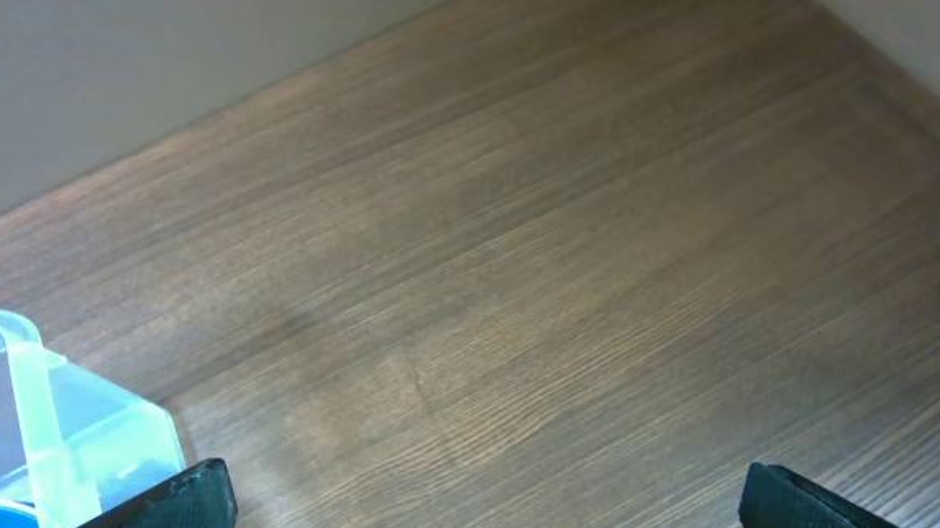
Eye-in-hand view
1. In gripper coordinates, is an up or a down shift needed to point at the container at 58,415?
down
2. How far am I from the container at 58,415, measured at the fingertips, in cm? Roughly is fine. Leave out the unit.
25
